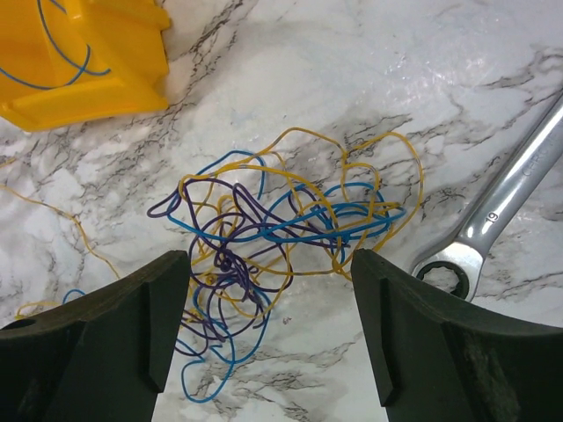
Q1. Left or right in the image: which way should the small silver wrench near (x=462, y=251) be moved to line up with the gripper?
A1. left

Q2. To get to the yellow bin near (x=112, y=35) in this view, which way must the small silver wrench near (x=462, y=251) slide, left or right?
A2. left

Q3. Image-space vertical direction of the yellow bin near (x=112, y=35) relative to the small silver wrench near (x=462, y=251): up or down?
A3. up

